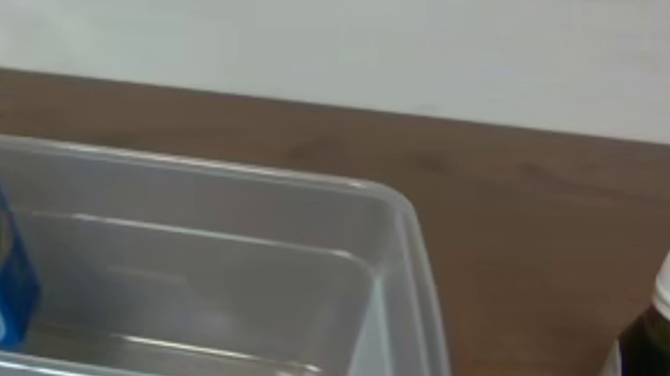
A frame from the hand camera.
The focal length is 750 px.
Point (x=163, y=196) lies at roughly 0.31 m from the camera.
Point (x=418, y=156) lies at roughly 0.57 m from the camera.
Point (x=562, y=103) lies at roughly 0.64 m from the camera.
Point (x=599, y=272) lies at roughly 0.47 m from the camera.
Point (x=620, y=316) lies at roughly 0.43 m from the camera.
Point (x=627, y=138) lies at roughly 0.65 m from the camera.
